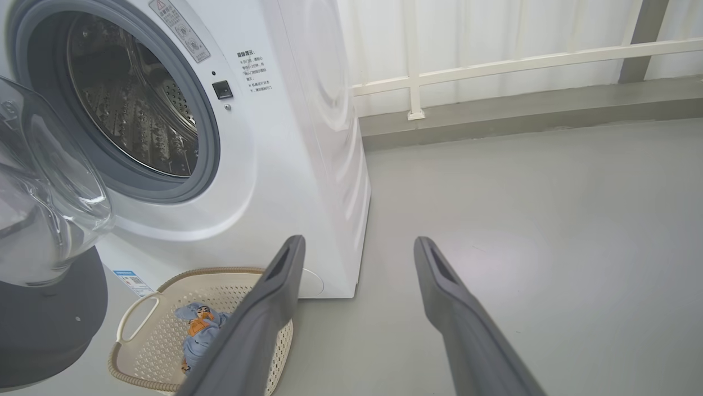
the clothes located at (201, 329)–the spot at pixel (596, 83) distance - 167.8 cm.
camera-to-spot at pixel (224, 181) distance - 46.7 cm.
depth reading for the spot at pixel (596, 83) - 119.0 cm.
